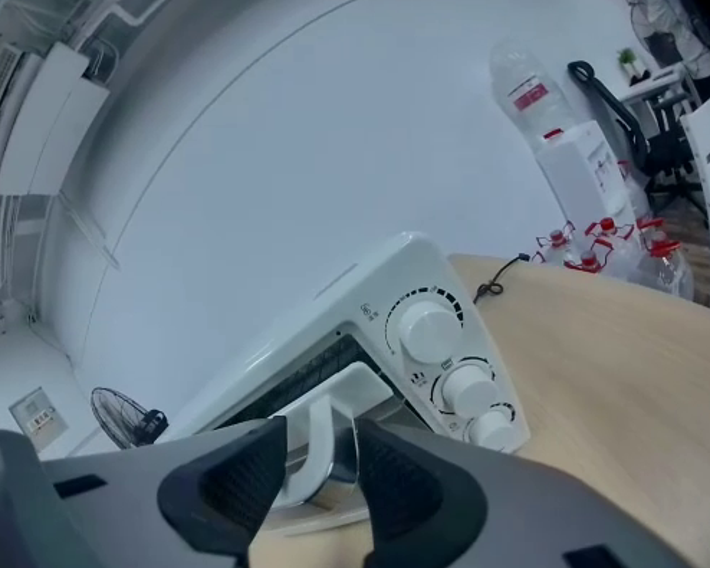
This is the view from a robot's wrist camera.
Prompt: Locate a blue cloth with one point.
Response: Blue cloth not found

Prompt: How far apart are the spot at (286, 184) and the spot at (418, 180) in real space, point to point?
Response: Approx. 597 mm

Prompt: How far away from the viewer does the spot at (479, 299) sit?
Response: Approx. 514 mm

